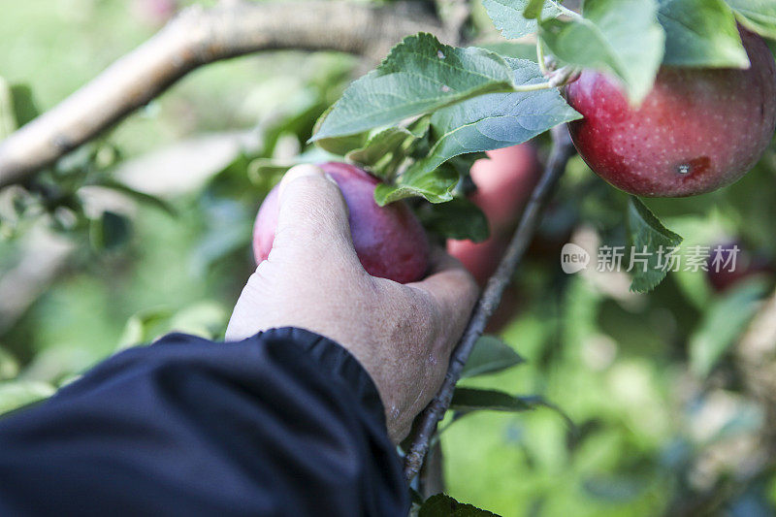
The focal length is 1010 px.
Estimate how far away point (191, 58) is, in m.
0.597
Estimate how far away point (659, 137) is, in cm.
38.2
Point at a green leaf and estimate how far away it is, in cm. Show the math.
Pixel: (415, 85)
Edges: (312, 138), (499, 56)
Apparent size = sqrt((499 - 312)^2 + (138 - 56)^2) = 204 px
Actual size ≈ 7.8 cm
Distance = focal length * actual size / apparent size = 1010 * 7.8 / 204 = 38.6 cm
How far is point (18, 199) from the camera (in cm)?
63.8
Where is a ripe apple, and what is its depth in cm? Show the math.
Pixel: (368, 228)
Edges: (263, 203), (428, 245)
Apparent size = sqrt((428 - 263)^2 + (245 - 203)^2) = 170 px
Actual size ≈ 7.9 cm
Distance = focal length * actual size / apparent size = 1010 * 7.9 / 170 = 46.9 cm
